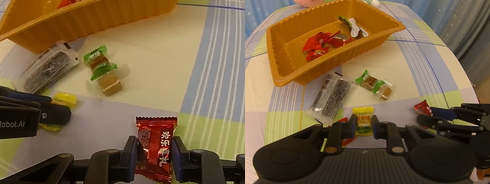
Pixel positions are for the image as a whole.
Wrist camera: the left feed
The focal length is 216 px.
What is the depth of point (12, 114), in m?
0.105
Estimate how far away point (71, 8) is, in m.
0.211
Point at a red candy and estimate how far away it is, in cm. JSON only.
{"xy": [156, 146], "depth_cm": 14.2}
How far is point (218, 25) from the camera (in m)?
0.255
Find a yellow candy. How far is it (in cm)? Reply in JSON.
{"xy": [65, 99], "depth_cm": 20.8}
